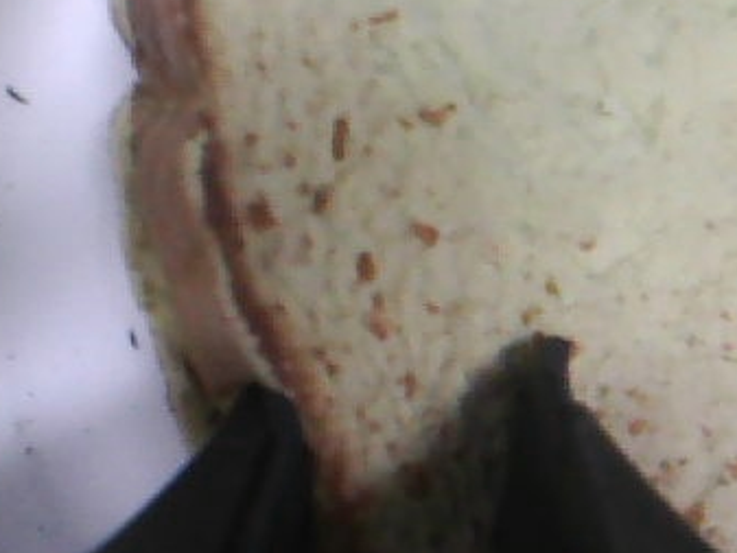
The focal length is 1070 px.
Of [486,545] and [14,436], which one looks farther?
[14,436]

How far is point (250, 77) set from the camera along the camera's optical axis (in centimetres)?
11.9

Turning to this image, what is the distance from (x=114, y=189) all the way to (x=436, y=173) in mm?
50

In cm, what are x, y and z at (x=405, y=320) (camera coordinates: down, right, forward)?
(0.5, 0.4, 11.9)

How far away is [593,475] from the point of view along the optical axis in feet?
0.328

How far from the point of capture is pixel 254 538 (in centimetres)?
9.3

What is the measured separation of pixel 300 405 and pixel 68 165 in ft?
0.185

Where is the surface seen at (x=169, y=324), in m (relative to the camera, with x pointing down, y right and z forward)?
(0.006, -0.025, 0.138)

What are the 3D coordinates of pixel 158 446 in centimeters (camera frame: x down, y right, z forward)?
(2.3, -2.8, 14.8)

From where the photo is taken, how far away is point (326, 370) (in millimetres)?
117

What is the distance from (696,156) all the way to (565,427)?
0.143ft

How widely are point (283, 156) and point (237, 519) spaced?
0.140 feet

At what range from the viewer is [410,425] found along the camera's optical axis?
0.387 feet

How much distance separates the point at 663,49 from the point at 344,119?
43mm

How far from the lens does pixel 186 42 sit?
0.396 feet

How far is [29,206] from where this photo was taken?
14.8cm

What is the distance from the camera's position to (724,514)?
129mm

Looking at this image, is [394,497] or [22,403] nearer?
[394,497]

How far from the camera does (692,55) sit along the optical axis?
0.438 ft

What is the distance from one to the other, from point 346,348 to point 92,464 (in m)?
0.047

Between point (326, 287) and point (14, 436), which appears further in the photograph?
point (14, 436)
